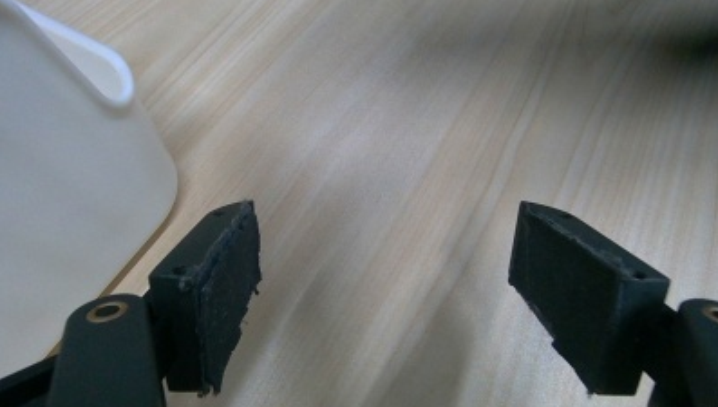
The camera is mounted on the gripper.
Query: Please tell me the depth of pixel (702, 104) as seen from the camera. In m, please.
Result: about 0.165 m
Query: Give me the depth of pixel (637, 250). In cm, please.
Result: about 13.7 cm
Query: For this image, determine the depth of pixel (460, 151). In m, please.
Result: about 0.155 m
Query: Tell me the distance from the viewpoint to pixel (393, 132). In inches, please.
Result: about 6.2 in
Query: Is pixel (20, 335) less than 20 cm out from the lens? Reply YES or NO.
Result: YES
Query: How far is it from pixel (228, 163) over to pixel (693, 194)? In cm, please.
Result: about 17.5 cm
